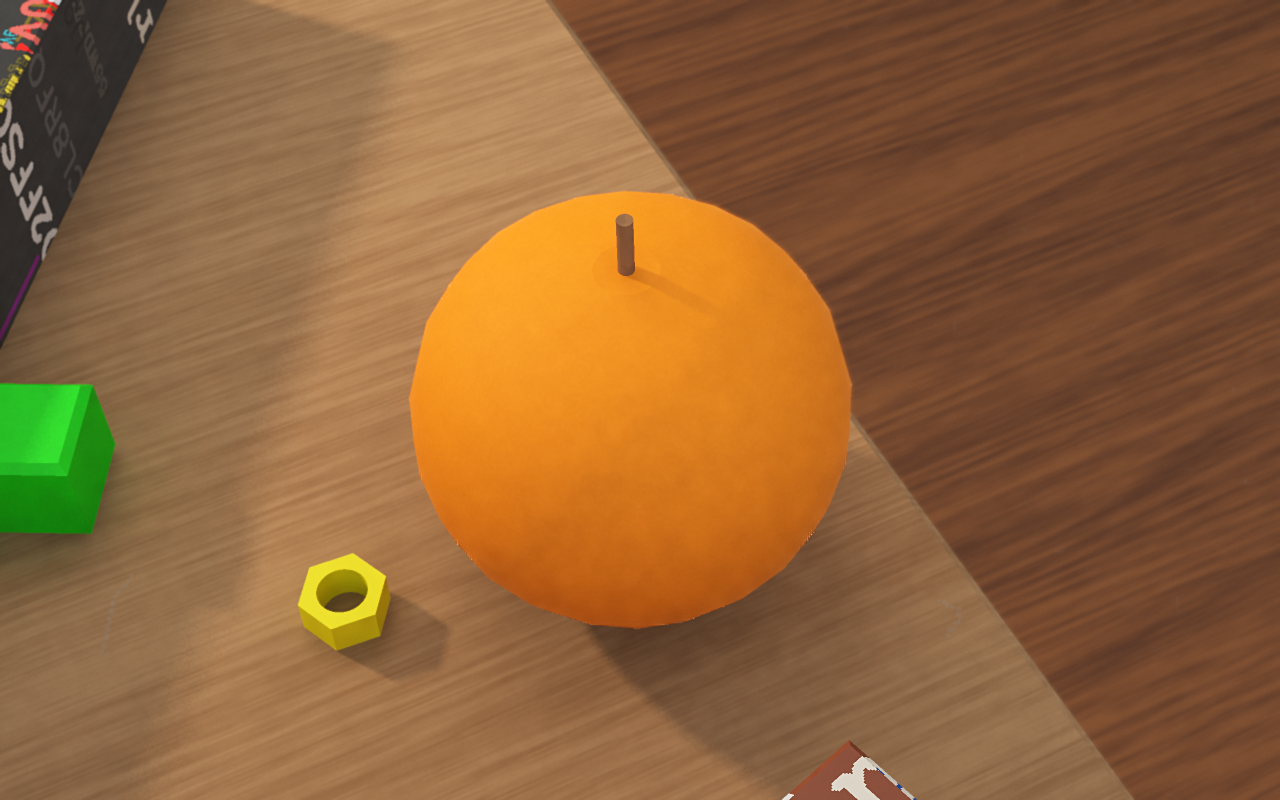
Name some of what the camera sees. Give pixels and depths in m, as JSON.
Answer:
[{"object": "nut", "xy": [335, 584], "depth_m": 0.310}]

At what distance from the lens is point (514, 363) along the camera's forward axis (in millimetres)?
267

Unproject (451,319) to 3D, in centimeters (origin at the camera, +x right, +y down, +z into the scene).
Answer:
(-2.8, -1.2, 27.9)

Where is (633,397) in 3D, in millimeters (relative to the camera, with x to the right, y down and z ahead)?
(-1, 0, 262)

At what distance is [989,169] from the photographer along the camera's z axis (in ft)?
4.396

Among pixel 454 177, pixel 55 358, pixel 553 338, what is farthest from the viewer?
pixel 454 177

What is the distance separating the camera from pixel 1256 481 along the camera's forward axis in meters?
1.162

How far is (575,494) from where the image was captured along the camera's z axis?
264mm

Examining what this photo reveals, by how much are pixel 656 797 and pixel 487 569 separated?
4.4 cm

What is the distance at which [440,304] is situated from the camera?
287 mm

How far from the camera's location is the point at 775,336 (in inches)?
10.67

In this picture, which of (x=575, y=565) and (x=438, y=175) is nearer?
(x=575, y=565)

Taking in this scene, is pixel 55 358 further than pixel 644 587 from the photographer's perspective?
Yes

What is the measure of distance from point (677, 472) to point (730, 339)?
2.1 cm

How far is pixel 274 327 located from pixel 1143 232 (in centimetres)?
104.0

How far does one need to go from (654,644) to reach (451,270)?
0.302 ft

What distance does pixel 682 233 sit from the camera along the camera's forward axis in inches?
10.92

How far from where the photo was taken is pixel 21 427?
1.021ft
